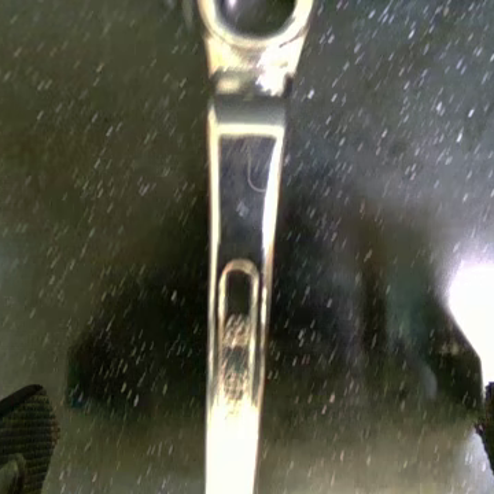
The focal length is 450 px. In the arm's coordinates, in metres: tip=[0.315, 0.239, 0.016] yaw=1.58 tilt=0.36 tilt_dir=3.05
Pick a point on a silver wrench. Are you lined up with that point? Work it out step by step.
Silver wrench: at (239, 275)
Going straight down, the gripper lands at: (258, 404)
Gap right in the picture ≈ -0.004 m
Gap up in the picture ≈ 0.029 m
Picture right, in the arm's axes = (cos(yaw), sin(yaw)) = (cos(1.58), sin(1.58)) = (-0.009, 1.000)
Picture up, in the arm's axes = (-sin(yaw), cos(yaw)) = (-1.000, -0.009)
Move = gap right × picture right + gap up × picture up = -0.004 × (-0.009, 1.000) + 0.029 × (-1.000, -0.009) = (-0.029, -0.004) m
Target = tip + move = (0.315, 0.239) + (-0.029, -0.004) = (0.286, 0.235) m
Distance to move = √((-0.029)² + (-0.004)²) = 0.029 m
Lined up (within 0.02 m)? 0.029 ≥ 0.02, so no
